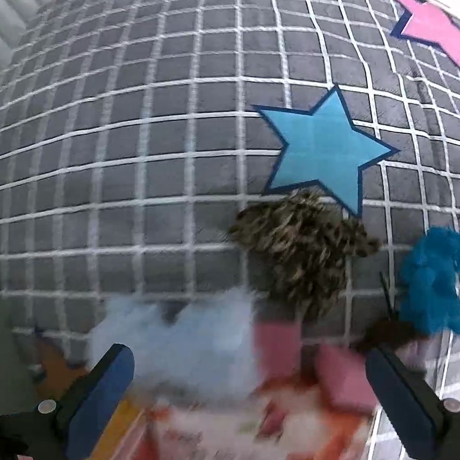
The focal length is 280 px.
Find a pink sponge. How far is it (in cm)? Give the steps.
Pixel: (277, 341)
Edge pixels: (257, 352), (300, 349)
Size in the image = sqrt((300 - 257)^2 + (352 - 349)^2) = 43 px
True size: about 3.8 cm
Depth = focal length * true size / size in the image = 280 * 3.8 / 43 = 24.7 cm
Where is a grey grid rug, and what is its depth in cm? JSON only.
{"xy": [127, 144], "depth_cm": 22.5}
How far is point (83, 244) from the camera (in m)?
0.224
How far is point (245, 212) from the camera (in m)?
0.229
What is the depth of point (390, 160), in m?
0.238
